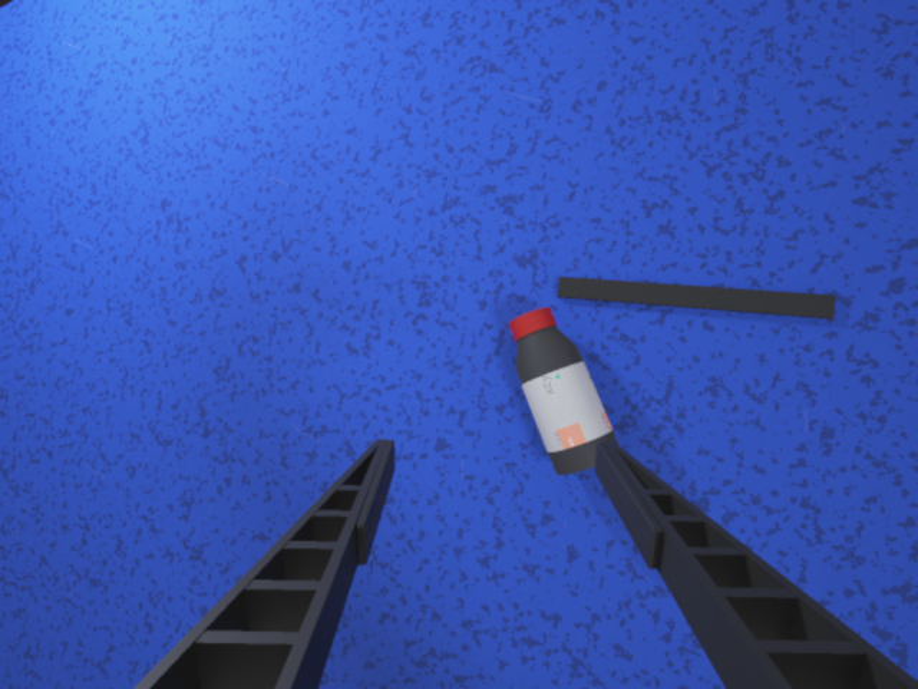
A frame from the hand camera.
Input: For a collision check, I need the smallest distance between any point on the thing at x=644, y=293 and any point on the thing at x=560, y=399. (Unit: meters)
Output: 0.017
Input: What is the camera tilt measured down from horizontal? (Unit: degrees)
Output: 74
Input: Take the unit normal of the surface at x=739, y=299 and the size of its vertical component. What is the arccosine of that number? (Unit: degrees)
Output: 0
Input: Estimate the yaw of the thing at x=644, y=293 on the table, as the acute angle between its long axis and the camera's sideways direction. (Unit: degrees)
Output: 8
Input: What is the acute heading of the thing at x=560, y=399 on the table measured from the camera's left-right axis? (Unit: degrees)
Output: 69
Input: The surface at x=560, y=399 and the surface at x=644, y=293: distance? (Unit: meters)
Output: 0.099
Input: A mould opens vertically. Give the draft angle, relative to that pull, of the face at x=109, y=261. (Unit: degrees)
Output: 90
